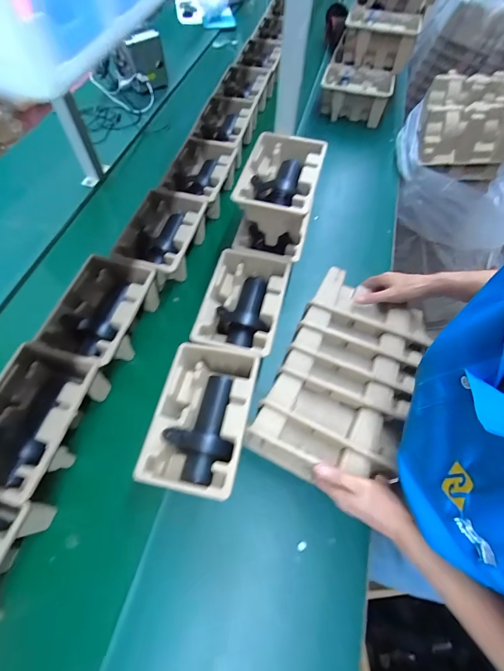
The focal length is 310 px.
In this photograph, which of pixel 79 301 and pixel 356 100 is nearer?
pixel 79 301

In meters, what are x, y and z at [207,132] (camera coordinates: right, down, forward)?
(-0.127, -0.574, 0.881)

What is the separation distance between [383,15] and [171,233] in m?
1.02

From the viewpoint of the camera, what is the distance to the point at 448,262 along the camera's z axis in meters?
1.07

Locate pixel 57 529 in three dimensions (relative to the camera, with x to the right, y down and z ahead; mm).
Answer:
(-322, 322, 518)

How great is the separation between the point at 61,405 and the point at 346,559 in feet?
1.69

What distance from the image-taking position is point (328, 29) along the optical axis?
1.31 metres

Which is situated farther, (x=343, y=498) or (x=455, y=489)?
(x=343, y=498)

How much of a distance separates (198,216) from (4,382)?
1.633 feet

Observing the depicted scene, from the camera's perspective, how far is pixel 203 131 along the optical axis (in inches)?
34.56

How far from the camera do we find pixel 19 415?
0.51 metres

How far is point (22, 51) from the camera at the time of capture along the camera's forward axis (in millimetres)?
103

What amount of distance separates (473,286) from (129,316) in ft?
1.91

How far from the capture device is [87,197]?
90.7 centimetres

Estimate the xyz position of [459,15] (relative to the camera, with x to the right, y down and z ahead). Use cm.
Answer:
(74.8, -115.6, 112.9)

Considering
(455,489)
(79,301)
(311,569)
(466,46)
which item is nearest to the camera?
(455,489)

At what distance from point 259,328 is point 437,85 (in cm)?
87.3

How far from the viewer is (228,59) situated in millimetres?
1451

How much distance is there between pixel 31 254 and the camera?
2.906 ft

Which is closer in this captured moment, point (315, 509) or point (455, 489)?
point (455, 489)

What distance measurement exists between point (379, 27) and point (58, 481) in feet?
4.83

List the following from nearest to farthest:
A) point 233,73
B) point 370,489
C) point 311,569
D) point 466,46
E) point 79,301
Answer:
point 370,489 < point 311,569 < point 79,301 < point 233,73 < point 466,46

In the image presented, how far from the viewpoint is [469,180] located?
34.32 inches
